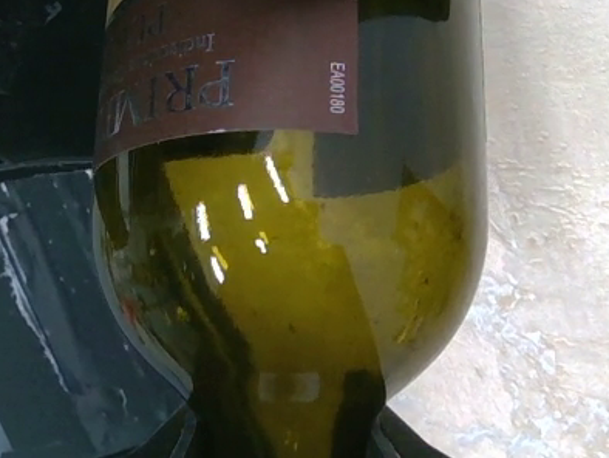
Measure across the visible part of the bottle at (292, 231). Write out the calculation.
Actual size ≈ 6.5 cm
Edges: (94, 218), (484, 245)
Size in pixels = √((484 − 94)² + (245 − 218)²) = 391 px
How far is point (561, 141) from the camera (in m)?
0.245
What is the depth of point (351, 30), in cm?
9.9
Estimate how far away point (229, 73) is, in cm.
9.7
